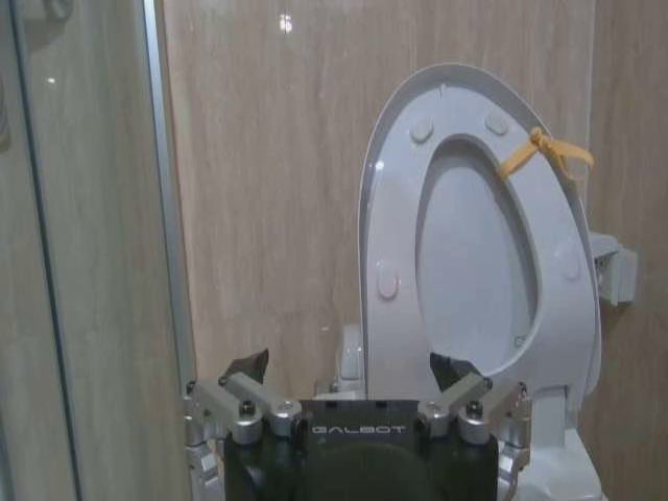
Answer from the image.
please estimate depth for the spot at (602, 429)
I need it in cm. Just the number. 88.8
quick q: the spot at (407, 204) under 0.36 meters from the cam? No
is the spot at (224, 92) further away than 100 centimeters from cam No
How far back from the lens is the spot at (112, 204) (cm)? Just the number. 66.7
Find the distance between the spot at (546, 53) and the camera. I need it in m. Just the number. 0.833
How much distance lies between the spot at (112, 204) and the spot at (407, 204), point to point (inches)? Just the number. 22.7
